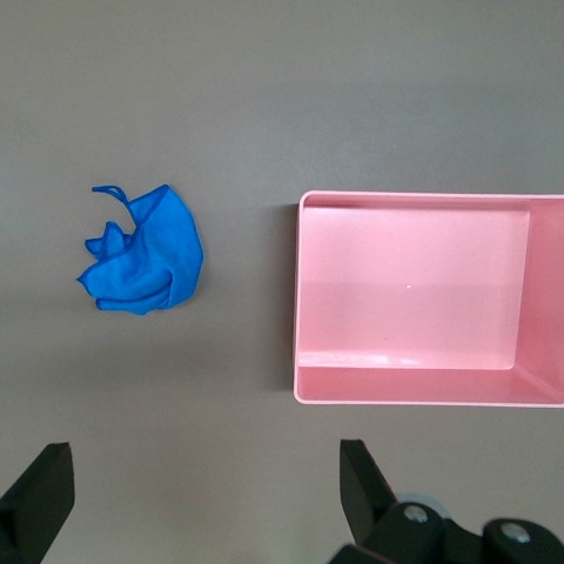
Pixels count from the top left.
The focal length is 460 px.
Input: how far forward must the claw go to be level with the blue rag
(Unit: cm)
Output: 40 cm
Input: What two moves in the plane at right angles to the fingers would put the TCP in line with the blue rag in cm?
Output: 10 cm to the left and 3 cm up
